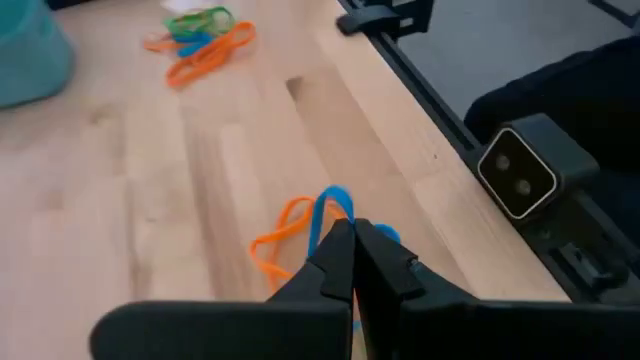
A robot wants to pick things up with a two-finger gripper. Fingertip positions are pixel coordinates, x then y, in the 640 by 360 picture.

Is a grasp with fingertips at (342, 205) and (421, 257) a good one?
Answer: No

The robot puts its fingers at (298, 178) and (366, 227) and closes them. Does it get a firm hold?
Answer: Yes

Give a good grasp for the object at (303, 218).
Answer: [[308, 179], [356, 229]]

